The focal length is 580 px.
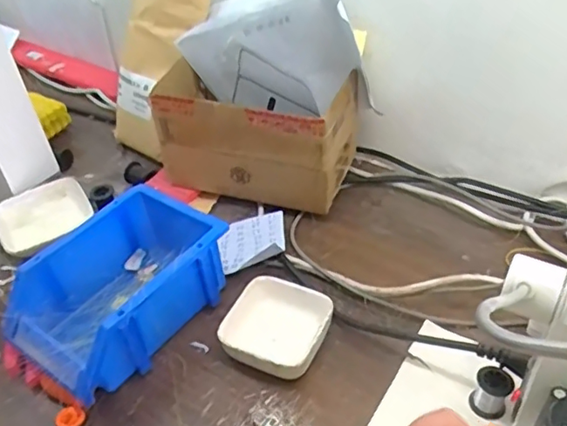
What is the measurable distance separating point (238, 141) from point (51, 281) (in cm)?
22.6

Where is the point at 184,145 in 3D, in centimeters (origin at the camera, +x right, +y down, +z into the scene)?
(-10.9, -7.4, 63.0)

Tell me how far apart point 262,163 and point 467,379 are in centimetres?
29.0

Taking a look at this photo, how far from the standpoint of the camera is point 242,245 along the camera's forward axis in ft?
1.98

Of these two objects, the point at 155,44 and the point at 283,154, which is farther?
the point at 155,44

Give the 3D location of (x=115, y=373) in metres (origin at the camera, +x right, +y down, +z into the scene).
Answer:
(-0.137, 0.131, 0.469)

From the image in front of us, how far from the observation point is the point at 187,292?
1.675 feet

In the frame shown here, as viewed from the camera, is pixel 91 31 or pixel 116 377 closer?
pixel 116 377

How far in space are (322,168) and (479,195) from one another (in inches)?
7.50

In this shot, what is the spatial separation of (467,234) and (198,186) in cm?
30.5

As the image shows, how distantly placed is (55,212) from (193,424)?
0.36 meters

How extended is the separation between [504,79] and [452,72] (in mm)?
53

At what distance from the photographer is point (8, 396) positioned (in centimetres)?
49.5

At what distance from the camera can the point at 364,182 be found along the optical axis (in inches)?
26.38

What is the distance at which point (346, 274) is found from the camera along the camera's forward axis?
1.878 feet

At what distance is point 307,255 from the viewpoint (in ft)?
1.94

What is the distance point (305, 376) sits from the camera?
489 millimetres

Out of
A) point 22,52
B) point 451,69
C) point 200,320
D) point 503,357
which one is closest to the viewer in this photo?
point 503,357

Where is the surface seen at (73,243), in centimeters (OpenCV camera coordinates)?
(-19.7, 2.9, 54.0)

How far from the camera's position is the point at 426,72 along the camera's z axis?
0.61 m

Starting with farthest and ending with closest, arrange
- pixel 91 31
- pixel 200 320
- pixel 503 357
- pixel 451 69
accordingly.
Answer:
pixel 91 31
pixel 451 69
pixel 200 320
pixel 503 357

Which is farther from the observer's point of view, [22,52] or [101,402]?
[22,52]

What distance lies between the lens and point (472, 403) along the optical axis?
0.46m
